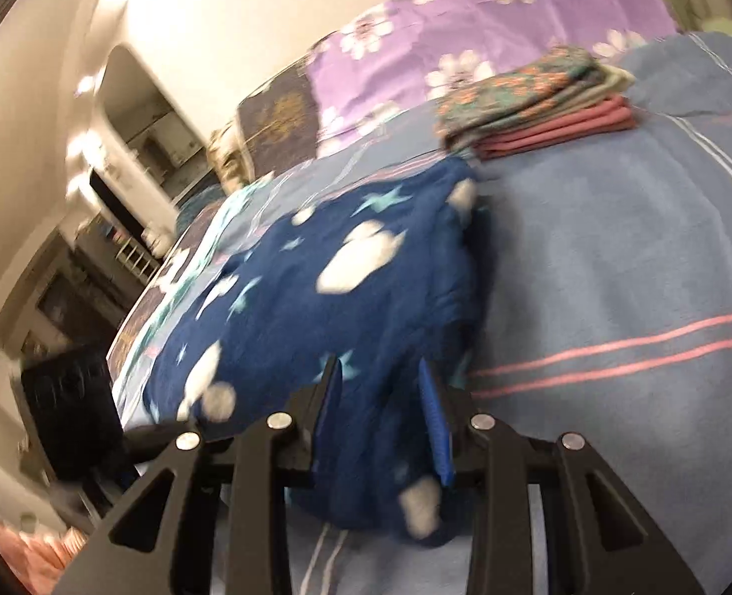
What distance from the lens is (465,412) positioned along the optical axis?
0.084 meters

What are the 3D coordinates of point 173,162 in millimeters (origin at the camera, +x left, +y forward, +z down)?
(2549, 3146, -1723)

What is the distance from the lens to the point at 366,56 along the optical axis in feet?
2.940

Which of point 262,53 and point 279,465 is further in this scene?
point 262,53

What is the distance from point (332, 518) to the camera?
124 mm

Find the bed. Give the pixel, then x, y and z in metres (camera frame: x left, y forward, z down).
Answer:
(627, 249), at (-0.163, 0.138, -0.028)

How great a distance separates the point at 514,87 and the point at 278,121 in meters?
1.287

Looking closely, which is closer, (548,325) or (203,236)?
(548,325)

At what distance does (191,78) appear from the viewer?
1.319 metres

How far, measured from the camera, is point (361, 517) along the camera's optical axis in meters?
0.119

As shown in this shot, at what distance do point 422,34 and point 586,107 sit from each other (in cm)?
89.3

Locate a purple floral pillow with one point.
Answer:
(477,24)

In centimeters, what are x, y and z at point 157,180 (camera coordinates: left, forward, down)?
(256.2, 289.3, -138.7)

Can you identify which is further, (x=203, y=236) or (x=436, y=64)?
(x=203, y=236)

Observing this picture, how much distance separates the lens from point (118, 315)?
130.03 inches

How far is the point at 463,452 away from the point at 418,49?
1.151 m

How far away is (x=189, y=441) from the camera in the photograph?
67 millimetres

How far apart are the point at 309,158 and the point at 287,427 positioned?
1308mm

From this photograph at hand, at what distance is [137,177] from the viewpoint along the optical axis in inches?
96.99
